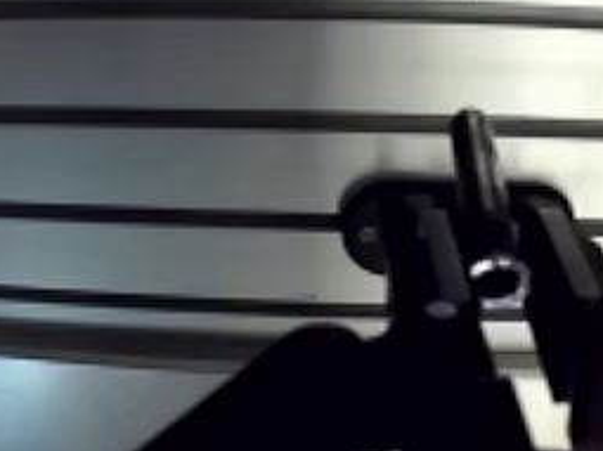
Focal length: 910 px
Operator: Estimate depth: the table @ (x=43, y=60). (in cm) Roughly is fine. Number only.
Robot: 37
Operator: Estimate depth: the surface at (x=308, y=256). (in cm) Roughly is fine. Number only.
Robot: 42
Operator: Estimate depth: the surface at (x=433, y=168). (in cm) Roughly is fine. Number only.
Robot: 39
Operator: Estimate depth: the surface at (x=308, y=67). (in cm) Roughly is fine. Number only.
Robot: 36
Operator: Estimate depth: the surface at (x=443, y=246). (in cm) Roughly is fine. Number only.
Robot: 16
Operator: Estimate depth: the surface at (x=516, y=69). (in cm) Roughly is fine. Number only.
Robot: 36
